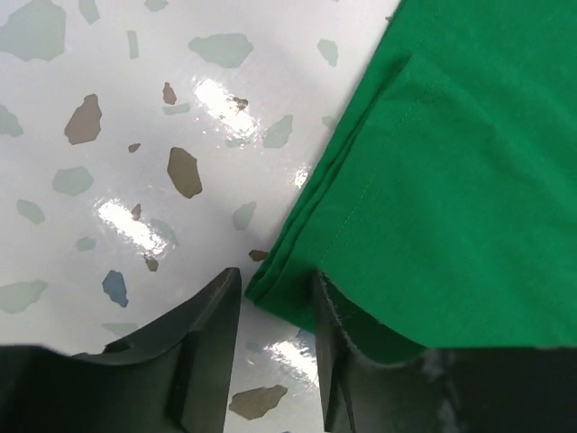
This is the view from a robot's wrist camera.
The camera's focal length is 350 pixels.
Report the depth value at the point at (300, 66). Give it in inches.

That's 5.8 in.

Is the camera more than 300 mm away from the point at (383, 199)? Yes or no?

no

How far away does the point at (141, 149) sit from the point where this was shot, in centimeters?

Depth: 14.1 cm.

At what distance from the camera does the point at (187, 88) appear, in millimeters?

Around 141 mm.

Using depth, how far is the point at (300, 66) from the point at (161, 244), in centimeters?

Looks like 9.4 cm.

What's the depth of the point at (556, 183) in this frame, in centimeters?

Approximately 16.8 cm.

